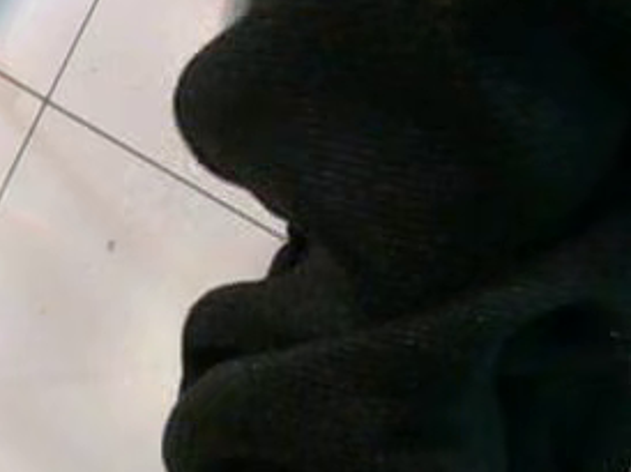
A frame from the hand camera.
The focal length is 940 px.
1. I'd like the distance from the camera to the point at (360, 406).
I'd estimate 7.1 centimetres.
2. what is the distance from camera to the point at (109, 42) minus the distance to the point at (413, 208)
Roughly 88.8 centimetres.
3. Tell me how far it is between the point at (360, 406) and the point at (546, 95).
I get 2.7 centimetres.
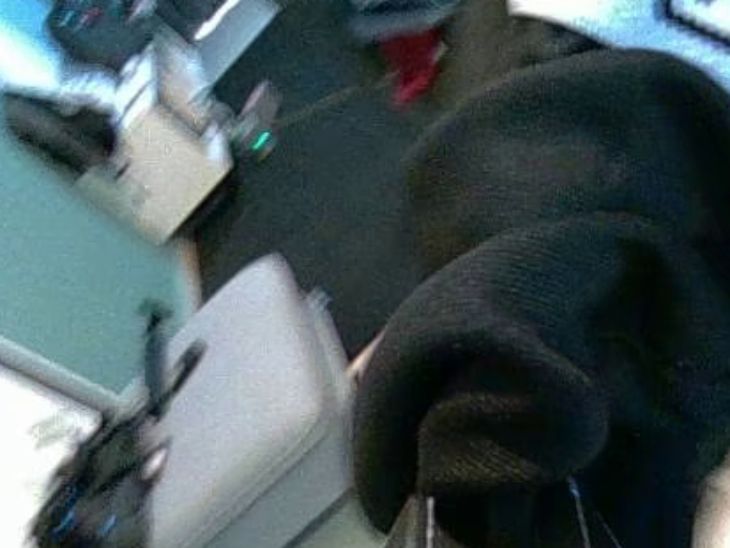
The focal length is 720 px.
4. I'd like the distance from the camera to the point at (695, 281).
I'd estimate 9.7 centimetres.
5. what is the distance from camera to the point at (444, 220) minus the distance to the point at (448, 317)
Roughly 2.8 centimetres.
6. Tell me how far it is between the point at (608, 29) and the point at (628, 121).
I get 1.6 centimetres.
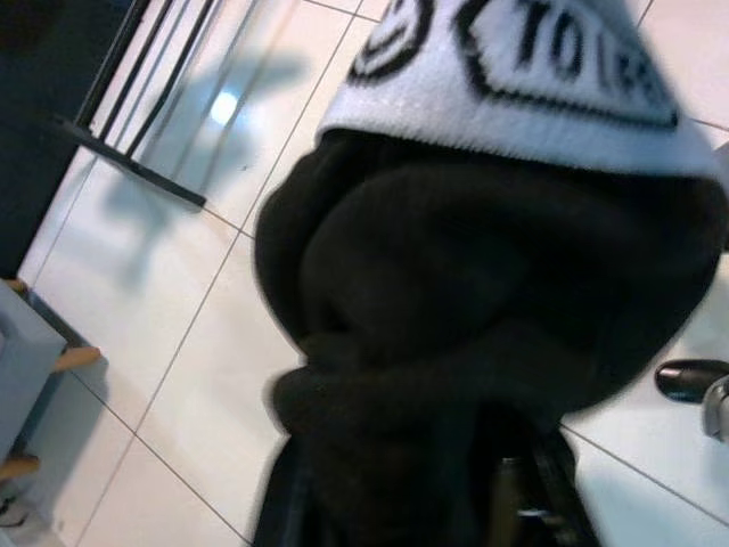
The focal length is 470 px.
7. I'd like the distance from the camera to the point at (670, 468).
I'd estimate 68.4 centimetres.
8. what is the distance from camera to the point at (342, 17) minus the distance to the point at (406, 276)
Roughly 88.7 centimetres.
9. Tell me how far it is between the point at (406, 276) and the point at (1, 527).
I get 129.3 centimetres.
